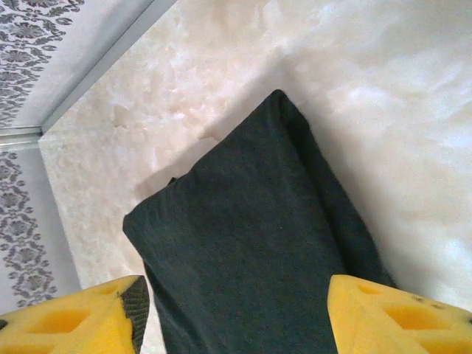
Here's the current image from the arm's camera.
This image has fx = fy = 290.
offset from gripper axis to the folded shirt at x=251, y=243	right by 1.0 centimeters; down by 5.6 centimeters
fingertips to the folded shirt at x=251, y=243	11.1 centimeters
